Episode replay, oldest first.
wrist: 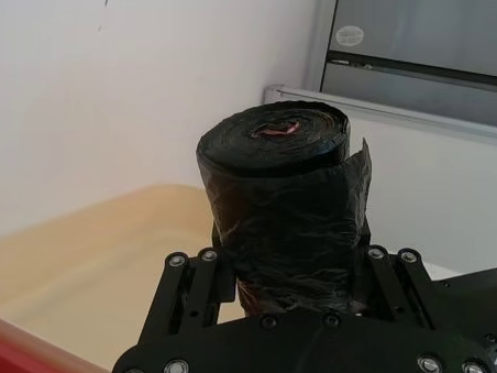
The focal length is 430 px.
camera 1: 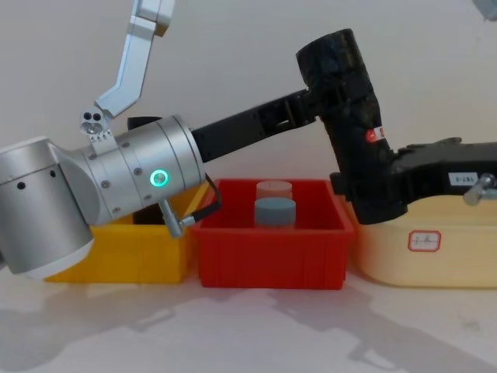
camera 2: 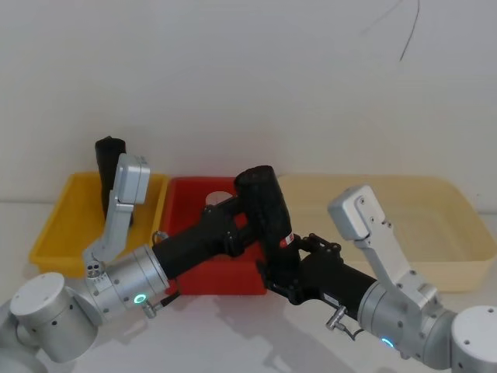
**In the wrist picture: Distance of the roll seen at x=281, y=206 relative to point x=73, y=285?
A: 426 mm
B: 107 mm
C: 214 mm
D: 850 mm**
A

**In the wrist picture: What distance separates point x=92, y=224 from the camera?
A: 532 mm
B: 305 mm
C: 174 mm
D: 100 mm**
A

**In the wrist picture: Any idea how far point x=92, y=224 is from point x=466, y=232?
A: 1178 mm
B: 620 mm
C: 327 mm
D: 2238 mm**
B

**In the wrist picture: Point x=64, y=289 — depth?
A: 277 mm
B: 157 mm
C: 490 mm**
C

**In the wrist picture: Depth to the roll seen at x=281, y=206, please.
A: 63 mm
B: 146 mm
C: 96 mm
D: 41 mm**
B

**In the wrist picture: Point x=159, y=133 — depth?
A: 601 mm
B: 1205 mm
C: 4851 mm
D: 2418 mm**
A

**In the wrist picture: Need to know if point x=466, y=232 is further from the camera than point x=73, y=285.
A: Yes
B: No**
A

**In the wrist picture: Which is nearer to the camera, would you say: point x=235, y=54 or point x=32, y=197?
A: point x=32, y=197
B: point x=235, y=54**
A

